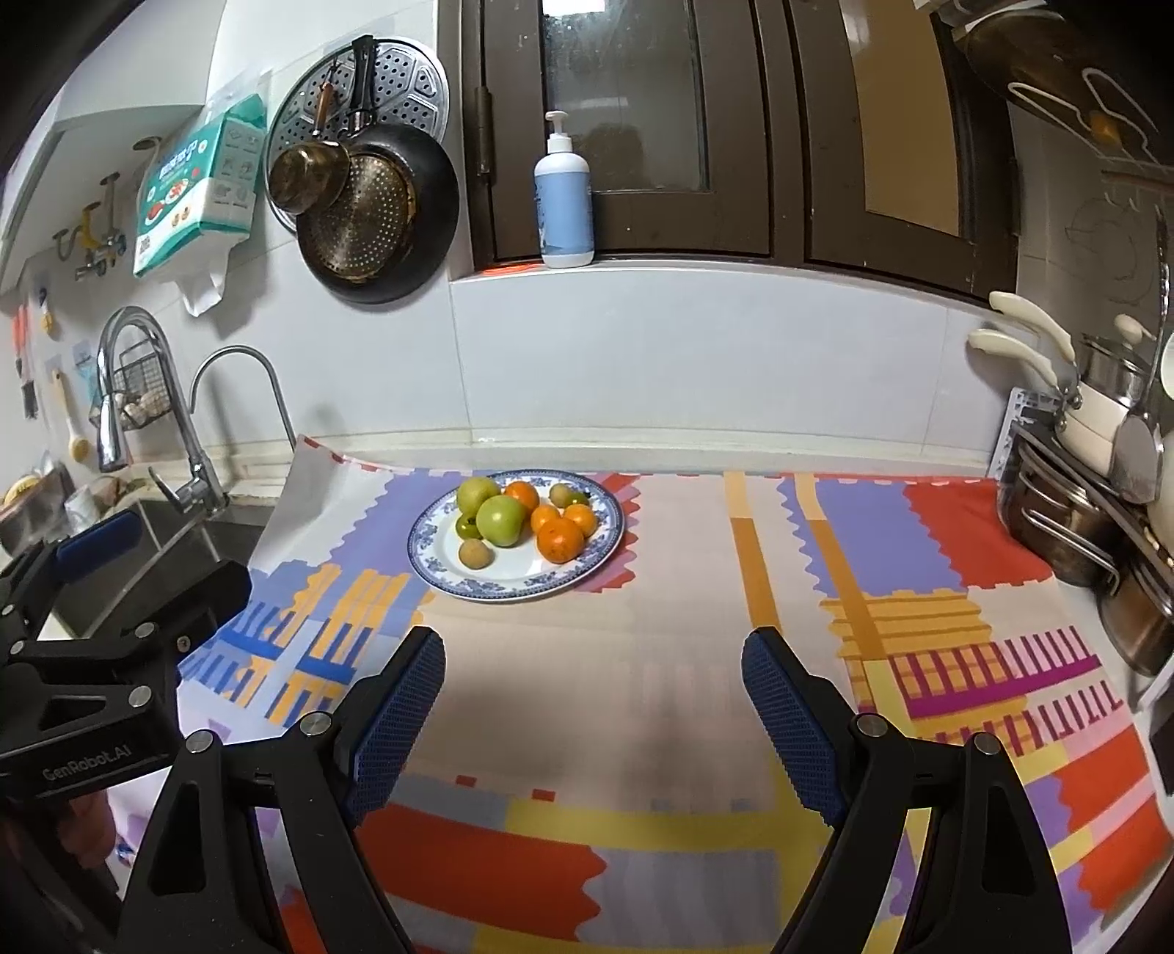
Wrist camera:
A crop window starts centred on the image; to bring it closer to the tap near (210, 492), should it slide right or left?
Left
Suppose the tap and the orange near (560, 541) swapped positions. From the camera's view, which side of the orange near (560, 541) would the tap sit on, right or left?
Right
